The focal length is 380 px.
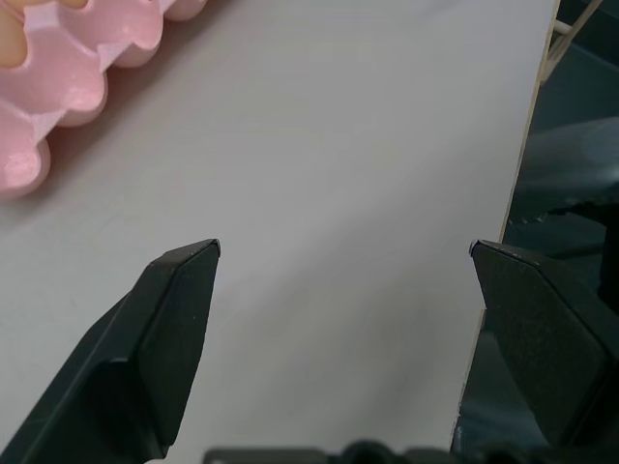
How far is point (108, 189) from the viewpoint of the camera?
18.6cm

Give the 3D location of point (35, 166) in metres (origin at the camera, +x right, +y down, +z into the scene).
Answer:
(-0.127, -0.031, 0.173)

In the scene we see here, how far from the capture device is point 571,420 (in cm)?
6.6

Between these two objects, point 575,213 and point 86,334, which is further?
point 575,213

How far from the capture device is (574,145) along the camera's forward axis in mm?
371

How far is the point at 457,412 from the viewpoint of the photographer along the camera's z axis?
6.08 inches

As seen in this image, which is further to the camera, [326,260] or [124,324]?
[326,260]

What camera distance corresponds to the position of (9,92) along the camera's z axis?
177mm

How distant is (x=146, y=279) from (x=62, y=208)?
14.3 centimetres

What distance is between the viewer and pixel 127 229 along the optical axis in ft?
0.59

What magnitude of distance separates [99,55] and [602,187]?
41.2 centimetres

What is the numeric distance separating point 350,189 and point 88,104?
0.442ft

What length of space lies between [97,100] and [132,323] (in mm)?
164

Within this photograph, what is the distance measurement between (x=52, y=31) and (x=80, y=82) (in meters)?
0.03

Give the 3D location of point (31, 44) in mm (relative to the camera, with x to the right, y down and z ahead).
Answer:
(-135, -92, 182)

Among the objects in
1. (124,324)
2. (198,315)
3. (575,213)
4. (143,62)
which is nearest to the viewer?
(124,324)

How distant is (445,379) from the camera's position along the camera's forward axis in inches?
6.23

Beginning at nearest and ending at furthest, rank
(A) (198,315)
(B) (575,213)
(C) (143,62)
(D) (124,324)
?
(D) (124,324)
(A) (198,315)
(C) (143,62)
(B) (575,213)

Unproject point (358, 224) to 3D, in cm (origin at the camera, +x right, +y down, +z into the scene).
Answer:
(2.3, -0.4, 18.4)

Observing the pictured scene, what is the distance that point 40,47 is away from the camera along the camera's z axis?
18.4 centimetres

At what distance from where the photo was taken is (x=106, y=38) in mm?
196

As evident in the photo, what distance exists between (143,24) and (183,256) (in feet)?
0.57

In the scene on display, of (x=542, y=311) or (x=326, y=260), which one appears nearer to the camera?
(x=542, y=311)
